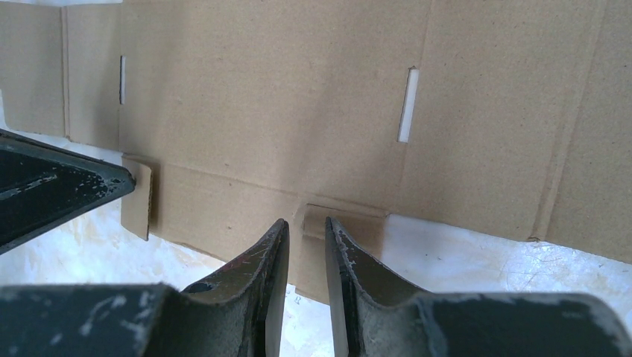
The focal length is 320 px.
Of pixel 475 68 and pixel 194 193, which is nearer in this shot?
pixel 475 68

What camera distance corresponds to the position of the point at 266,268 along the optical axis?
0.09m

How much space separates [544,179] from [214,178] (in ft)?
0.50

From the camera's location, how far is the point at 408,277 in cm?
14.0

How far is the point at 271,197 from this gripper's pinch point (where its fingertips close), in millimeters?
26

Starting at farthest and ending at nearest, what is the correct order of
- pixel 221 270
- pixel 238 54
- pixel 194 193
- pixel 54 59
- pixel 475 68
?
pixel 54 59 → pixel 194 193 → pixel 238 54 → pixel 475 68 → pixel 221 270

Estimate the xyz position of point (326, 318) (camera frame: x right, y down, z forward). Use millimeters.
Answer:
(5, 69, 160)

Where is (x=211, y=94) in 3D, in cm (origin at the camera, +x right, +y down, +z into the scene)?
(-5.6, -4.6, 17.1)

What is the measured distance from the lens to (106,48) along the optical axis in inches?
7.85

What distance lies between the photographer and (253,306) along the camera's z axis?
0.217ft

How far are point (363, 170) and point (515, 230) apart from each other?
0.06m

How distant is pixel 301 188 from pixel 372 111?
0.05 m

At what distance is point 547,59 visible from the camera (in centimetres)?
11.0

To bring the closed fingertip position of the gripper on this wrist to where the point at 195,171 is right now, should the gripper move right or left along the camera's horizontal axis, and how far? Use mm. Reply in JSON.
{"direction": "left", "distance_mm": 64}

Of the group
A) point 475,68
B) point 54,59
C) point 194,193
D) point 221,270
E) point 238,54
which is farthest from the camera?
point 54,59

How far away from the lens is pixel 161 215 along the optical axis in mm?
199

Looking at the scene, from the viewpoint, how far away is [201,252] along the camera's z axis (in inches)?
7.43

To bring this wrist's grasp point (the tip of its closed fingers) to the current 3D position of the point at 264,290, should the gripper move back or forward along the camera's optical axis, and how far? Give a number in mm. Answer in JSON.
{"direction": "back", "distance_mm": 67}

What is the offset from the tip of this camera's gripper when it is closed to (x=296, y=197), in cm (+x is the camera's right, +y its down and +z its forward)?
(-0.5, -1.2, 0.8)

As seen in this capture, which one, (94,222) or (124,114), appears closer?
(124,114)

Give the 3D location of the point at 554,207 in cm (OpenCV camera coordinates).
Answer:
(8.5, 1.0, 11.5)

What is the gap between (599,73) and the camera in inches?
4.11

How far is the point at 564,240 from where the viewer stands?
0.11 metres

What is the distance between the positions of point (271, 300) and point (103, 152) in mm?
186

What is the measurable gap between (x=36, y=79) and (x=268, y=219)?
0.22 metres
